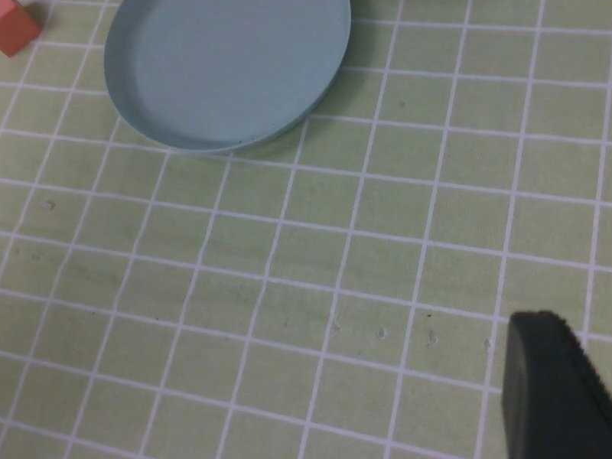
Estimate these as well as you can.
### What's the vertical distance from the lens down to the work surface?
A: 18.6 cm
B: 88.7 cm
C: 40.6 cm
C

